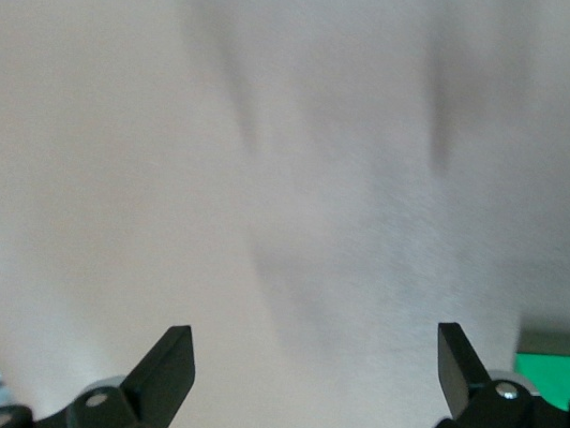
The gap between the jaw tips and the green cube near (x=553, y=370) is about 14 cm.
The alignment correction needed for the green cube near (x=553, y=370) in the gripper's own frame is 12 cm right and 5 cm down.
